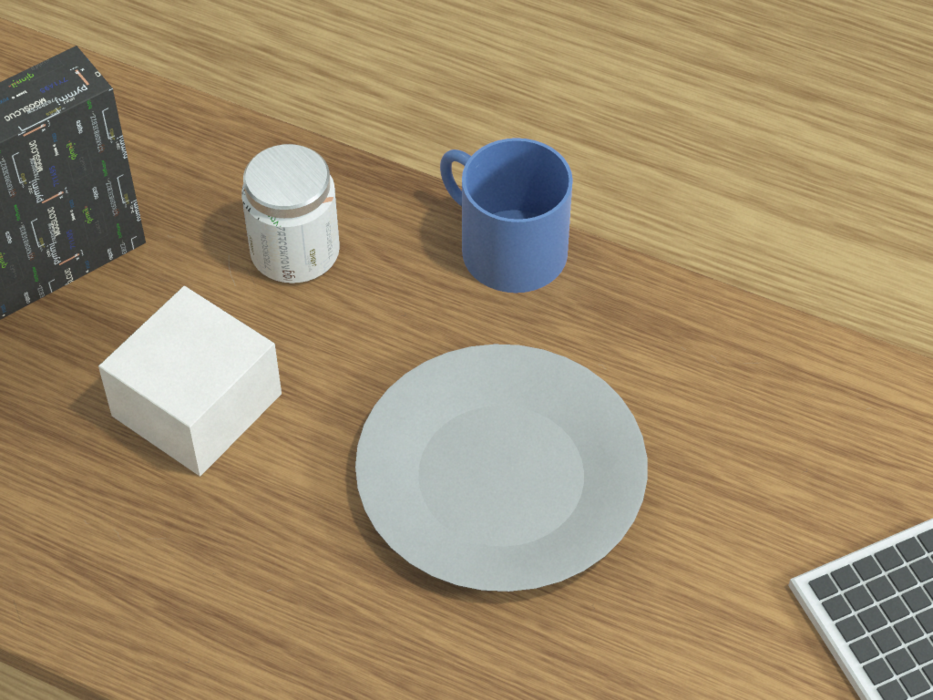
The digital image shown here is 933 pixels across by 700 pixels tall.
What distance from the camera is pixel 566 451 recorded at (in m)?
1.50

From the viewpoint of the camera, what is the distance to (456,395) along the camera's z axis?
1.53 metres

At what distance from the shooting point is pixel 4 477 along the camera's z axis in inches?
58.82

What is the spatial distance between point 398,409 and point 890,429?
391mm

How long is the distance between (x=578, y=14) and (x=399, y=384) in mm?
1549

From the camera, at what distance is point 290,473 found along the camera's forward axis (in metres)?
1.50

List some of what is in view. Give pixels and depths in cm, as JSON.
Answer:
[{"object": "mug", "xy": [517, 194], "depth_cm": 163.1}, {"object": "box", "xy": [191, 379], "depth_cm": 146.3}]

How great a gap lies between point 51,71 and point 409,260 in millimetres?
336

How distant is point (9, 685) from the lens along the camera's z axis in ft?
7.51

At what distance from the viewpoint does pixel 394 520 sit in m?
1.45

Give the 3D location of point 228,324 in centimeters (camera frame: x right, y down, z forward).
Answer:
(-18.6, -2.0, 149.4)

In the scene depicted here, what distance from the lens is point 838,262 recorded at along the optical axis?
2667 mm

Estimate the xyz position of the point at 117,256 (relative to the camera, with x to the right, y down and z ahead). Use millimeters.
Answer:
(-295, -79, 1620)

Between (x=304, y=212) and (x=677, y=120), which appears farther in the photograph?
(x=677, y=120)

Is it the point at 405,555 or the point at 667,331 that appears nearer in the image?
the point at 405,555

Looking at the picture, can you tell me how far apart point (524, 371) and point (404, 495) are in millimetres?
147

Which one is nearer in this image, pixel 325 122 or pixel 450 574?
pixel 450 574

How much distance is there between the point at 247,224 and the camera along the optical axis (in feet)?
5.16
